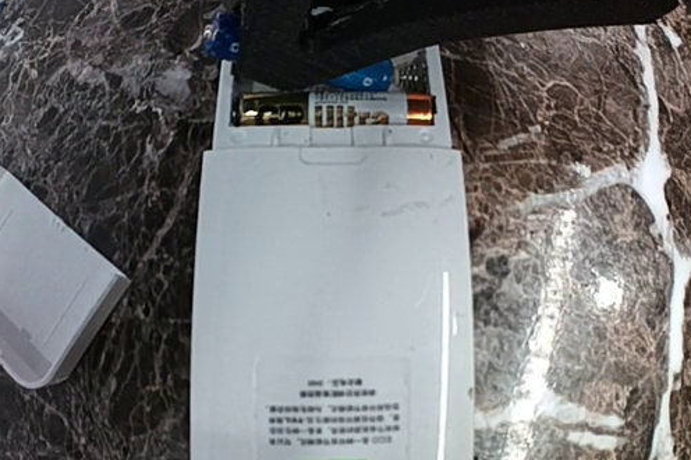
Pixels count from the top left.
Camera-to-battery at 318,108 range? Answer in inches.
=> 3.9
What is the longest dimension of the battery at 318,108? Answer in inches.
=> 1.7
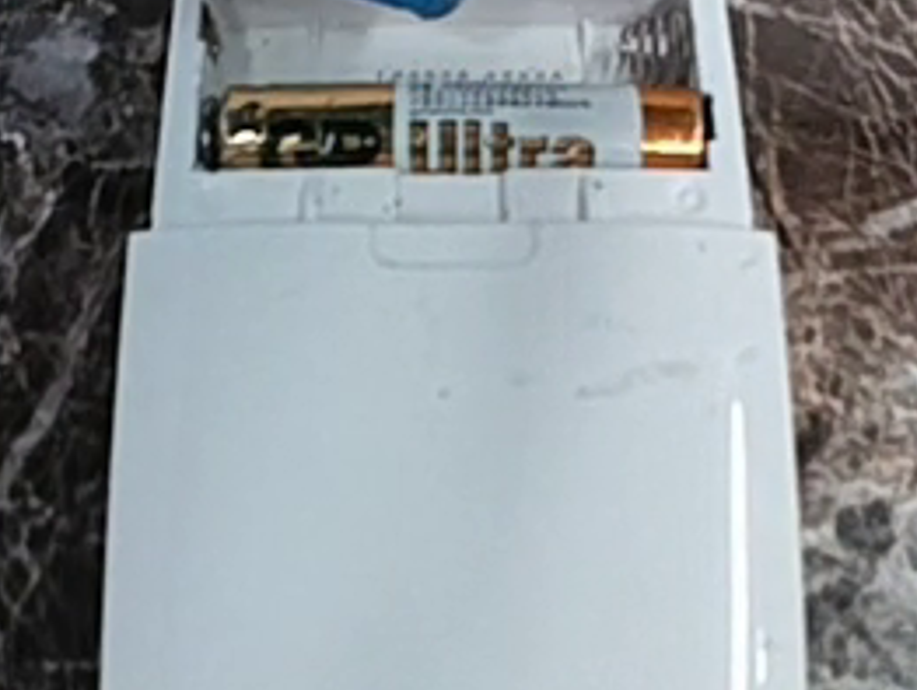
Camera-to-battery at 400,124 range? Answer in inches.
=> 3.9
